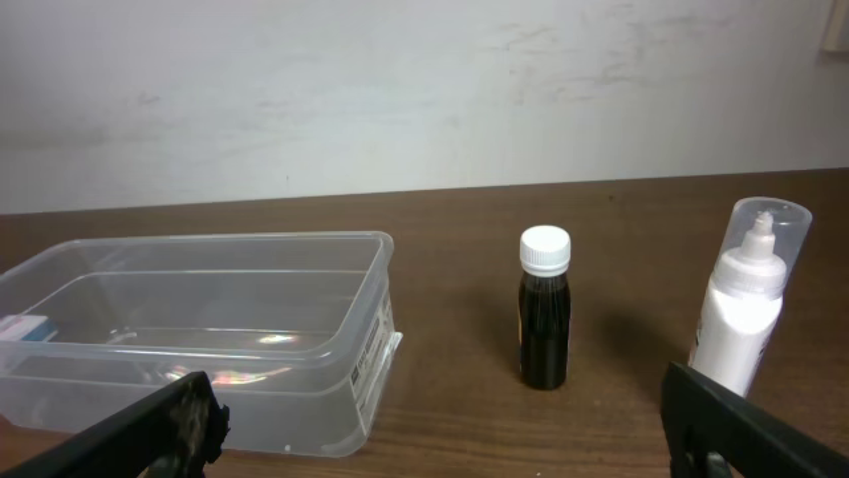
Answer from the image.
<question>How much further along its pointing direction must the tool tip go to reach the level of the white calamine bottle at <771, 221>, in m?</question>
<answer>Approximately 0.111 meters.</answer>
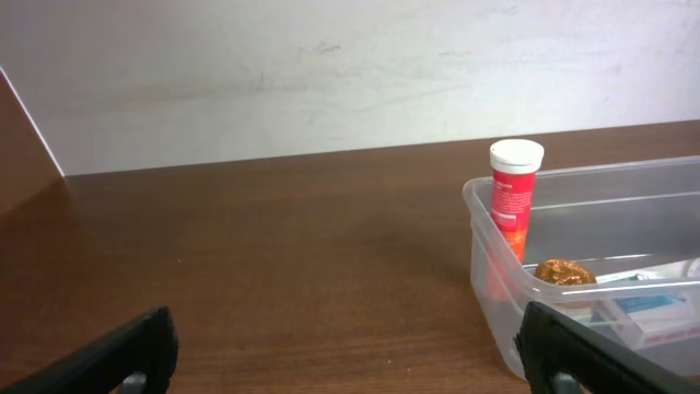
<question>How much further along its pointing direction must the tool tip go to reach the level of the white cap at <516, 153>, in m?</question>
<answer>Approximately 0.160 meters.</answer>
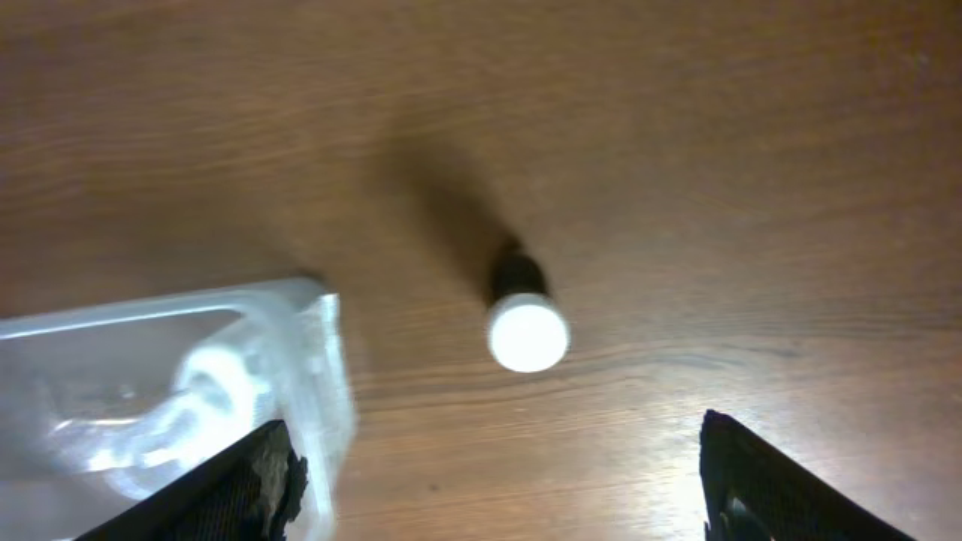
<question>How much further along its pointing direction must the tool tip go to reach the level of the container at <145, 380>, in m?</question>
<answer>Approximately 0.189 meters.</answer>
